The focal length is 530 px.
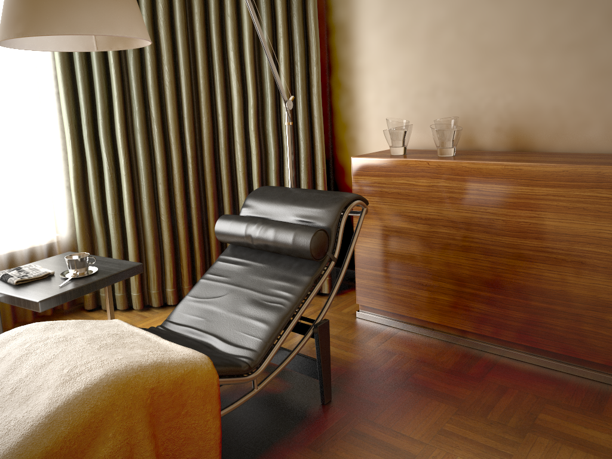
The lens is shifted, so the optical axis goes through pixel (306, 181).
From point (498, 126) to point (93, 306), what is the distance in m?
2.54

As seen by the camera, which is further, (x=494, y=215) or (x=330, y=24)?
(x=330, y=24)

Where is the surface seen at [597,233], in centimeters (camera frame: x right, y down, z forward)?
(115, 21, 208)

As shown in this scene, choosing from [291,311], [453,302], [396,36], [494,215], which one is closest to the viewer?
[291,311]

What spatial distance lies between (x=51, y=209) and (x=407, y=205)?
6.71 feet

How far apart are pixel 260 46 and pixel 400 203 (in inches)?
49.5

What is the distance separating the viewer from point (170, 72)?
303cm

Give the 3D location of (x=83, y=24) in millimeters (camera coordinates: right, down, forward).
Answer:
(-624, -441, 1479)

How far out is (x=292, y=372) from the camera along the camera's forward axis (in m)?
2.37

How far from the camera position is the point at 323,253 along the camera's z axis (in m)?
2.09

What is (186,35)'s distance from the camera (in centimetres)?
302

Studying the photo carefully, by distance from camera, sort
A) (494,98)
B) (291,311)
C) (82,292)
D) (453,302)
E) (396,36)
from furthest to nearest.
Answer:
(396,36) > (494,98) > (453,302) > (82,292) > (291,311)

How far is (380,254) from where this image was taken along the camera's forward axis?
2.75 metres

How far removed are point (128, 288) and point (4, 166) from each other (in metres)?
0.98

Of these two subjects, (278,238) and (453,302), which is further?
(453,302)

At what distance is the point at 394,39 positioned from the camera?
3001mm

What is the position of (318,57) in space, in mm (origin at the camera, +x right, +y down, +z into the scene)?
(75, -733, 3100)

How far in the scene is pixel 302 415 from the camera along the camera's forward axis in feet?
6.70

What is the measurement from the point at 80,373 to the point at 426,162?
1.72 metres

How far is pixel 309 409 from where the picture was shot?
208cm

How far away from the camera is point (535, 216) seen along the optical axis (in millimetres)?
2225

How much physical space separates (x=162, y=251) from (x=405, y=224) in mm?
1500

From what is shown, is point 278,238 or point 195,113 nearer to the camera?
point 278,238
